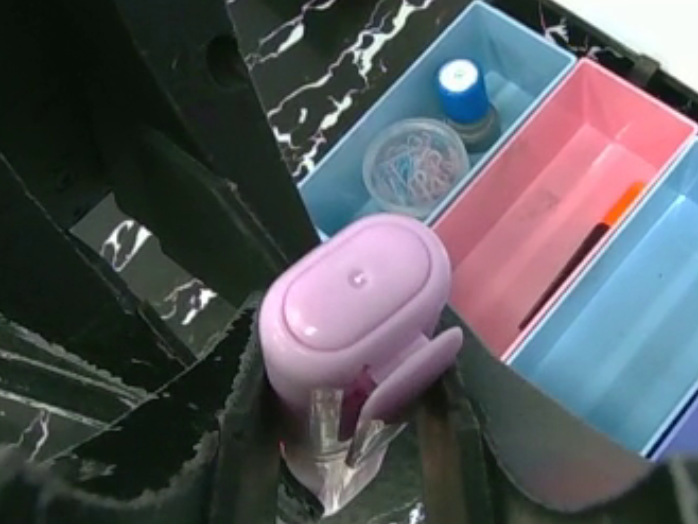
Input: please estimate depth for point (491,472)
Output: ~7.6 cm
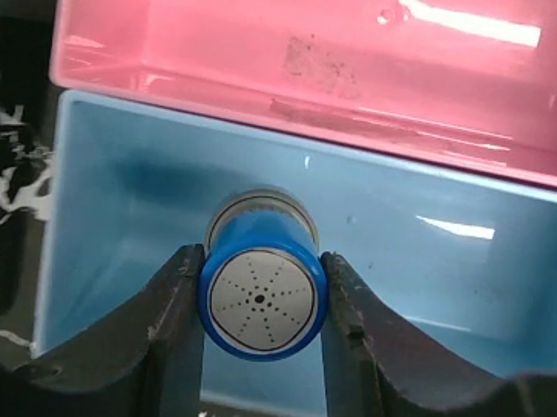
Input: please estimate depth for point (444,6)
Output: ~19.7 cm
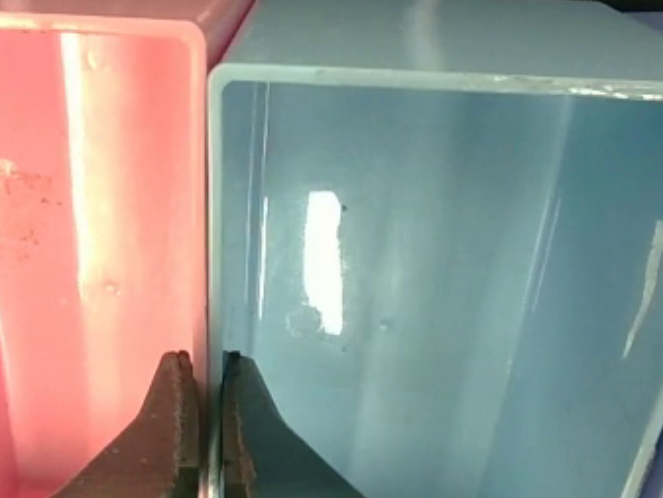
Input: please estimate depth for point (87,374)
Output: ~20.8 cm
